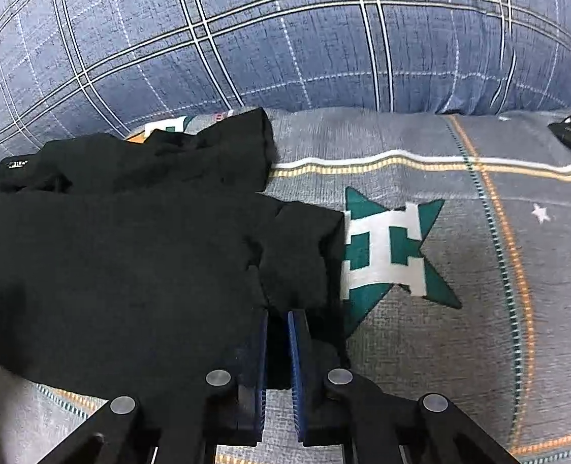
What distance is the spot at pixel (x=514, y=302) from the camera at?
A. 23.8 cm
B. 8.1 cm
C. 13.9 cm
C. 13.9 cm
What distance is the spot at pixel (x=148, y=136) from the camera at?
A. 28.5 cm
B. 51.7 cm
A. 28.5 cm
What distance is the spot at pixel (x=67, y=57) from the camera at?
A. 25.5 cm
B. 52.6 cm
A. 25.5 cm
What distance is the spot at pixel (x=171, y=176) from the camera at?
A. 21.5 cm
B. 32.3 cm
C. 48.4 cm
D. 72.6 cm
A. 21.5 cm
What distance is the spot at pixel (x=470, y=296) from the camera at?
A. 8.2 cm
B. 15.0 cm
B. 15.0 cm
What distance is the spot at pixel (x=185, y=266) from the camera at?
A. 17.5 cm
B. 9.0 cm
A. 17.5 cm
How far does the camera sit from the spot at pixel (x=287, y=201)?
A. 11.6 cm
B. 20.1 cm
B. 20.1 cm
